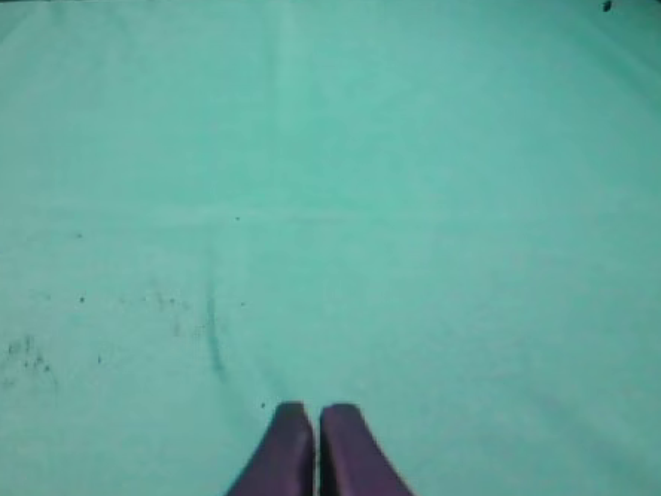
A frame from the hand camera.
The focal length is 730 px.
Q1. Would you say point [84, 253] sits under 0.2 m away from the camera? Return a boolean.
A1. False

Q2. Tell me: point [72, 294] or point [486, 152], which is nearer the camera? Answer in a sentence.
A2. Comparing point [72, 294] and point [486, 152], the smaller distance from the camera belongs to point [72, 294].

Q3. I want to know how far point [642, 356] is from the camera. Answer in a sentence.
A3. The camera sees point [642, 356] at a depth of 0.307 m.

